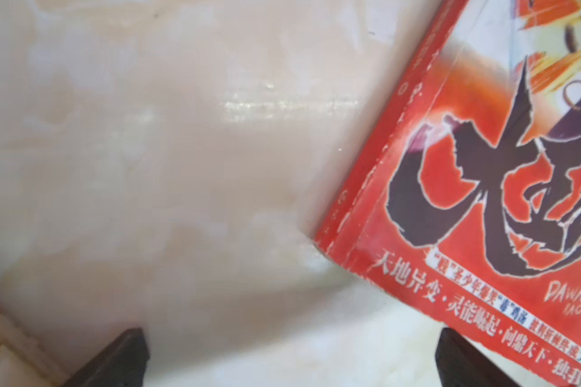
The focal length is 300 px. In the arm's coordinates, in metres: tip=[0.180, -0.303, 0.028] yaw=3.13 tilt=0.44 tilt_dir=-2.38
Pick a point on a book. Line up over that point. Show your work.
Book: at (555, 112)
Going straight down, the gripper lands at: (277, 311)
Gap right in the image ≈ 0.107 m
Gap up in the image ≈ 0.066 m
Image right, in the arm's axes = (cos(yaw), sin(yaw)) = (cos(3.13), sin(3.13)) = (-1.000, 0.012)
Image up, in the arm's axes = (-sin(yaw), cos(yaw)) = (-0.012, -1.000)
Move = gap right × image right + gap up × image up = 0.107 × (-1.000, 0.012) + 0.066 × (-0.012, -1.000) = (-0.108, -0.065) m
Target = tip + move = (0.180, -0.303) + (-0.108, -0.065) = (0.072, -0.368) m
Distance to move = √((-0.108)² + (-0.065)²) = 0.126 m
Already lined up (within 0.02 m)? 0.126 ≥ 0.02, so no
